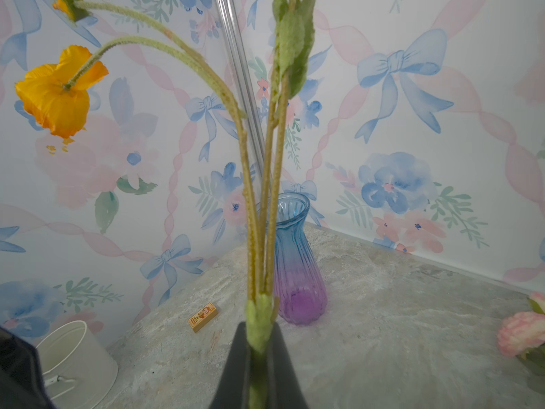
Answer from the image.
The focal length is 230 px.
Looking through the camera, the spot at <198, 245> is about 0.702m away.
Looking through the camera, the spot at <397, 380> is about 0.347m away.
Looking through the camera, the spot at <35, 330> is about 0.459m away.
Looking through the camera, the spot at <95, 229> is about 0.498m away.
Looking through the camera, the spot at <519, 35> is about 0.325m away.
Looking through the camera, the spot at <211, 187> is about 0.698m away.
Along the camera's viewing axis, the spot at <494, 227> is 0.435m out.
